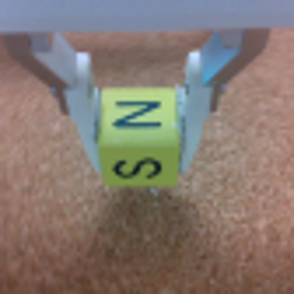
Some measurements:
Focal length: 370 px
Input: Determine the physical width of the yellow block. In cm, please. Digits only.
Output: 3.5
Input: Depth reading at the yellow block? In cm, please. Digits only.
Output: 16.5
